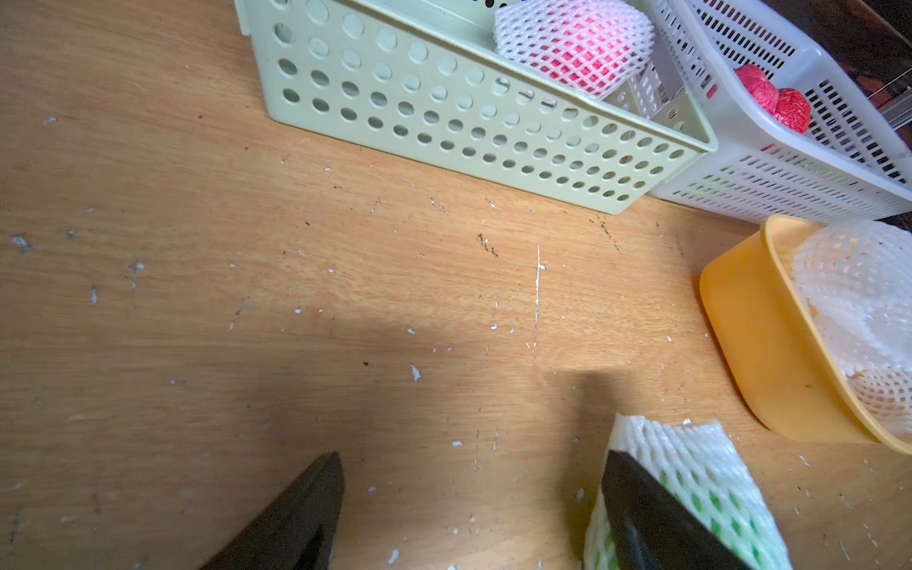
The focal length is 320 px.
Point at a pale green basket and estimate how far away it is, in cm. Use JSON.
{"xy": [394, 78], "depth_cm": 16.4}
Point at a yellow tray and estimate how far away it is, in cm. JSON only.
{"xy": [796, 390], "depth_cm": 21.0}
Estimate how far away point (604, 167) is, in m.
0.222
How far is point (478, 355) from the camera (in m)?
0.182
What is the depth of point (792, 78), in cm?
43.1
